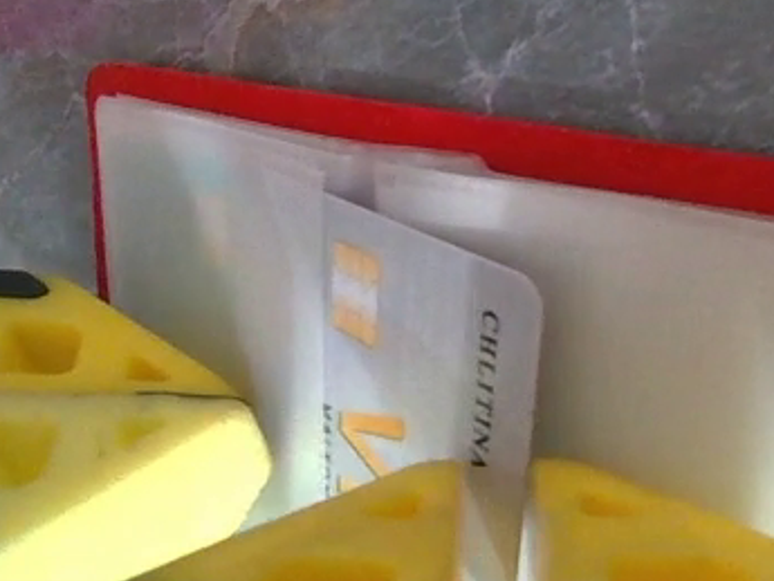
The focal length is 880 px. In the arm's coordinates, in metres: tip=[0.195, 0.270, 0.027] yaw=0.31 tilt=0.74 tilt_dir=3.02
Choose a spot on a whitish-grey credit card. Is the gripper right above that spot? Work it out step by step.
Whitish-grey credit card: at (413, 317)
Going straight down, the gripper lands at: (504, 501)
Offset right in the picture ≈ -0.015 m
Offset up in the picture ≈ 0.016 m
Picture right, in the arm's axes = (cos(yaw), sin(yaw)) = (cos(0.31), sin(0.31)) = (0.952, 0.305)
Picture up, in the arm's axes = (-sin(yaw), cos(yaw)) = (-0.305, 0.952)
Move = offset right · picture right + offset up · picture up = -0.015 · (0.952, 0.305) + 0.016 · (-0.305, 0.952) = (-0.019, 0.011) m
New position = tip + move = (0.195, 0.270) + (-0.019, 0.011) = (0.176, 0.281) m
Distance to move = √((-0.019)² + 0.011²) = 0.022 m
Lined up (within 0.02 m)? 0.022 ≥ 0.02, so no
